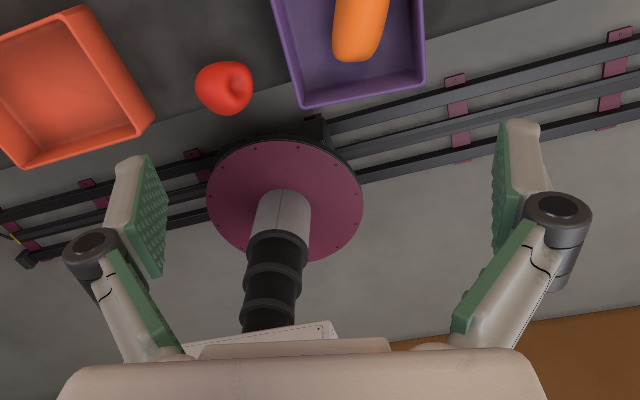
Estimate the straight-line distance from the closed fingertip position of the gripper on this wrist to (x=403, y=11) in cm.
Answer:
31.5

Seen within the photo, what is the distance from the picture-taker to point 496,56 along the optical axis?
1.104 metres

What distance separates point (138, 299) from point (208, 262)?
1.656 m

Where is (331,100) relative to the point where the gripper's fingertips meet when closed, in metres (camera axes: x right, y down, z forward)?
(0.012, -0.093, 0.258)

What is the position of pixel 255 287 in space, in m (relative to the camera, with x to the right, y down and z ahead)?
(-0.143, 0.194, 0.842)

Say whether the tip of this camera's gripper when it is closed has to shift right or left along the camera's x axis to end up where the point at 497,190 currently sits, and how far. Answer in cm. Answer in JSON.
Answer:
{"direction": "right", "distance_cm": 5.8}

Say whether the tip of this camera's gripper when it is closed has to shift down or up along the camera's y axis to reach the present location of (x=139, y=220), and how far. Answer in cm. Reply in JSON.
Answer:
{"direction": "down", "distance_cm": 2.2}

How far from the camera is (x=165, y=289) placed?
1790 millimetres

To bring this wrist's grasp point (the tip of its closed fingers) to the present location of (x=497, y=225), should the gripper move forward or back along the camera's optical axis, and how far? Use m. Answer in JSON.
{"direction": "back", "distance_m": 0.042}

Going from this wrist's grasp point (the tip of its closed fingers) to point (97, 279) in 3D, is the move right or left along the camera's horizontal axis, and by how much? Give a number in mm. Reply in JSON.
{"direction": "left", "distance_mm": 65}

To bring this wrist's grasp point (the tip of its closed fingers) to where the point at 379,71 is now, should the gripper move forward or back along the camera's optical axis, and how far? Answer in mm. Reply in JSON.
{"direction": "forward", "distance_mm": 280}

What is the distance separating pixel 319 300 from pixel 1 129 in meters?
1.509

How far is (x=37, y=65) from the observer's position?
44.4 centimetres

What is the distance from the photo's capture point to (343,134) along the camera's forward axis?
127.1cm

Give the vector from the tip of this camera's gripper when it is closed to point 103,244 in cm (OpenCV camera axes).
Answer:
(-6.4, 2.9, -4.6)

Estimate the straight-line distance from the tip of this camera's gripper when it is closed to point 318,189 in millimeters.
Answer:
934

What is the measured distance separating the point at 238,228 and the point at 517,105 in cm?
94.3

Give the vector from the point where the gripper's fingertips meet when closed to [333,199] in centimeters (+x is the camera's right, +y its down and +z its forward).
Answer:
(3.9, 1.4, 95.4)

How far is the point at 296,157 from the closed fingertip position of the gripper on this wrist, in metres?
0.879

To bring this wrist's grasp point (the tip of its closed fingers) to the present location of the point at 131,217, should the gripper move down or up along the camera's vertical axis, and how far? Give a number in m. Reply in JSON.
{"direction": "down", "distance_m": 0.021}
